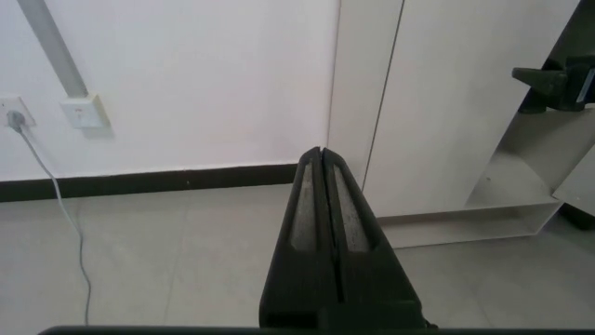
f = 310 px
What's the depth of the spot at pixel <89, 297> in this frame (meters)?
0.557 meters
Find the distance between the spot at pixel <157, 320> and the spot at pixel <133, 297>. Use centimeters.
7.2 centimeters
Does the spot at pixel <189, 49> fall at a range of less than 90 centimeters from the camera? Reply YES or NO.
YES
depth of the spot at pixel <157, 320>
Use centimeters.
53.0 centimeters
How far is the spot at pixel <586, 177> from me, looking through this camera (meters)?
0.545 meters
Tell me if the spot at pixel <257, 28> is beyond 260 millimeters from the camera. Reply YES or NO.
YES
